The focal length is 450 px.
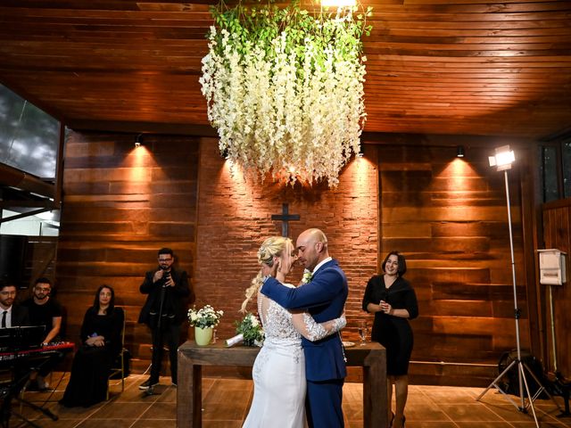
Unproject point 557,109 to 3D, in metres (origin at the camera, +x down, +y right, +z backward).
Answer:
(-1.25, 3.24, -5.36)

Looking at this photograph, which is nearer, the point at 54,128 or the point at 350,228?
the point at 350,228

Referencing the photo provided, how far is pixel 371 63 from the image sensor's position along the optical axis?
4363 millimetres

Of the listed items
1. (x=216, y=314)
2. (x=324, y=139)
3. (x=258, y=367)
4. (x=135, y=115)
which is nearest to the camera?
(x=258, y=367)

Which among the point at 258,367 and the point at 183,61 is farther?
the point at 183,61

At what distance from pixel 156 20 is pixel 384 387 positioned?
3.44 meters

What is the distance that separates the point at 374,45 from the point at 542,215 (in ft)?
13.0

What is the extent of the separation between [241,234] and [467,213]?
10.6 feet

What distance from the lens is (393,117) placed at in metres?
5.86

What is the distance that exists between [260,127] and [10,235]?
17.1 feet

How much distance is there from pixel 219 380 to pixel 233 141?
3.86 meters

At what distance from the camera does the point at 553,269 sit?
225 inches

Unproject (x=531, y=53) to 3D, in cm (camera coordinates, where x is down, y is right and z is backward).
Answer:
(-145, 222, -405)

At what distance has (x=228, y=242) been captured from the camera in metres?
6.35

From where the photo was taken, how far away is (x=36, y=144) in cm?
724

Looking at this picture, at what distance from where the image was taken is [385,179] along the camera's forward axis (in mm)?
6520

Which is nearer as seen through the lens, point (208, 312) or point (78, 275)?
point (208, 312)

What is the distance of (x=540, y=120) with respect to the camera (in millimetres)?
5762

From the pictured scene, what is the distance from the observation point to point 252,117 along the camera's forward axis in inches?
127

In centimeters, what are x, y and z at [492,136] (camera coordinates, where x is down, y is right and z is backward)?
(-111, 298, -645)

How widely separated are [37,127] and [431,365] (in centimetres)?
706

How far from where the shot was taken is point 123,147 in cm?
664

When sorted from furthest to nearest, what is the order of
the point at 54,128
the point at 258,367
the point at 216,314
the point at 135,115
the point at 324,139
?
the point at 54,128
the point at 135,115
the point at 216,314
the point at 324,139
the point at 258,367
